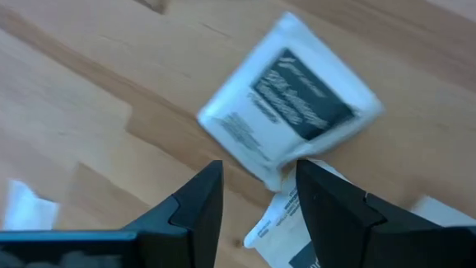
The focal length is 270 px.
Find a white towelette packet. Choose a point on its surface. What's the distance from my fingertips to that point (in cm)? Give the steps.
Where the fingertips would meet: at (266, 174), depth ≈ 10.9 cm
White towelette packet: at (292, 104), depth ≈ 10.5 cm
Forward = object depth − fingertip depth = 10.5 − 10.9 = -0.4 cm
Right of the fingertips ≈ 1.0 cm
Down from the fingertips ≈ -2.8 cm
Distance = √(forward² + right² + down²) = √((-0.4)² + 1.0² + (-2.8)²) = 3.0 cm
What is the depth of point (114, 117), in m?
0.131
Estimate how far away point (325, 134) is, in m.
0.104
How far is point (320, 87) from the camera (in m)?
0.101
